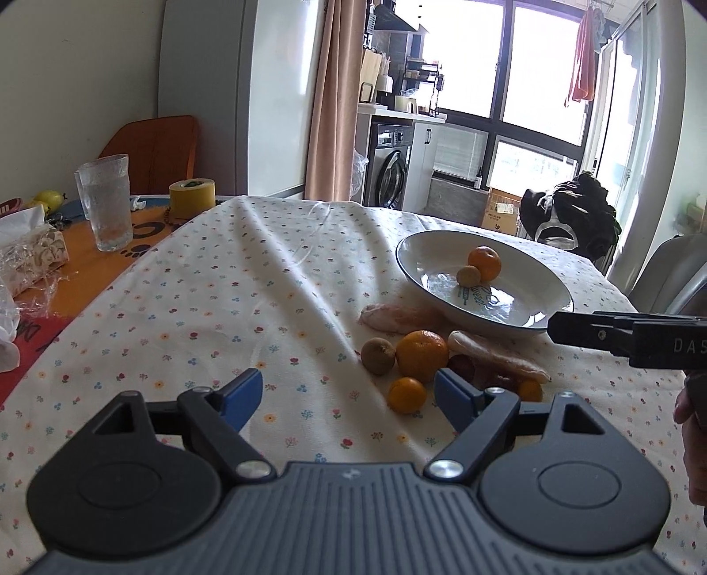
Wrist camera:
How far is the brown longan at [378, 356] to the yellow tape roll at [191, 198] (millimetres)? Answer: Around 410mm, point to point.
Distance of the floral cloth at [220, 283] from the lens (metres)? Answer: The depth is 0.322m.
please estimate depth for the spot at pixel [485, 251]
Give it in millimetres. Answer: I'd say 366mm.
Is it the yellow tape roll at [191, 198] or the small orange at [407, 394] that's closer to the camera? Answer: Pretty sure it's the small orange.
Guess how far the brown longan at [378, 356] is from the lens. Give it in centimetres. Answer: That's 23.6cm.
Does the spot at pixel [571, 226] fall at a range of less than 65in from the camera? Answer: yes
